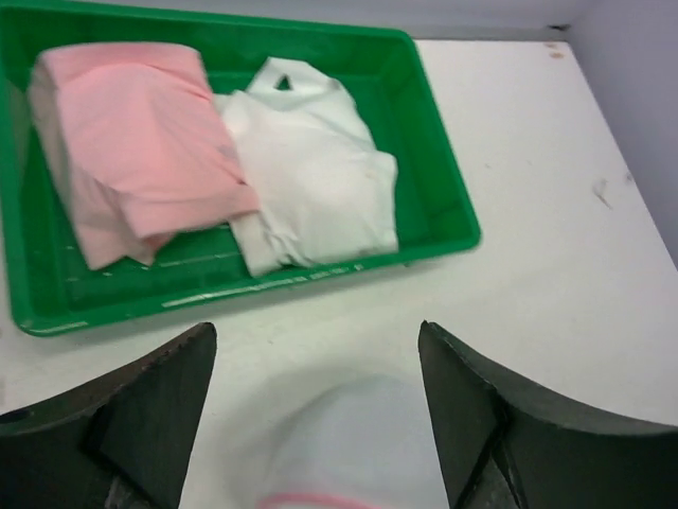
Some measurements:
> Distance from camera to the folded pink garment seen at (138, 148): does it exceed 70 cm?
no
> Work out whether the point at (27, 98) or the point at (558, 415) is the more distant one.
the point at (27, 98)
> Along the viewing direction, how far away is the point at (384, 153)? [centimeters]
~42 cm
